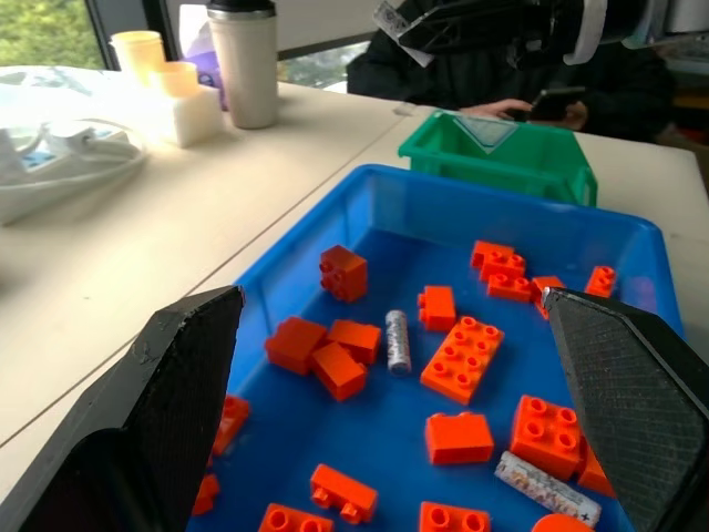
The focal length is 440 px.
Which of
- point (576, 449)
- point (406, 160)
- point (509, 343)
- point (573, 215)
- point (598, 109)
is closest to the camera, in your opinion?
point (576, 449)

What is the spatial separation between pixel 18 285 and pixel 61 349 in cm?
9.1

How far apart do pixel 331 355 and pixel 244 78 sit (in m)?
0.44

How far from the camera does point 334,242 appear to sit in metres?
0.33

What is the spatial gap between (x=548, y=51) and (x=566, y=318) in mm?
244

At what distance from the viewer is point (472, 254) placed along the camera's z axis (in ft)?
1.18

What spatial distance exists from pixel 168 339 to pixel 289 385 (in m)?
0.20

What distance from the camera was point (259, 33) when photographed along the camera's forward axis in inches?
21.07

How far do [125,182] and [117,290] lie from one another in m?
0.20

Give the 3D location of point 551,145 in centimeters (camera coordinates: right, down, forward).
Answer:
(19.4, -12.3, 42.7)

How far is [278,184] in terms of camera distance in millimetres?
468

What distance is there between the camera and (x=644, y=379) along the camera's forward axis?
2.62 inches

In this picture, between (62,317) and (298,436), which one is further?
(62,317)

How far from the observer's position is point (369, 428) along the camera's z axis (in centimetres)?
23.3

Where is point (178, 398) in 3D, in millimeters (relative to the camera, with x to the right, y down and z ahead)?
(-27, 20, 66)

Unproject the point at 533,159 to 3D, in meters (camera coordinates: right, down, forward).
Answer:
(0.180, -0.112, 0.438)

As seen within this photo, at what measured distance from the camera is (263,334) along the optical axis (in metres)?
0.26

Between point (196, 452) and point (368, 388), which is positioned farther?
point (368, 388)

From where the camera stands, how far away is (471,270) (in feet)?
1.13

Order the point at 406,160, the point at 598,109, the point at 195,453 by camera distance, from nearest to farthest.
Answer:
the point at 195,453, the point at 406,160, the point at 598,109

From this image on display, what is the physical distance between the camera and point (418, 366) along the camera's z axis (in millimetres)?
266

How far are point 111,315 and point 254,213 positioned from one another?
0.16 meters

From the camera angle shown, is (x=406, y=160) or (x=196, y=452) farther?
(x=406, y=160)
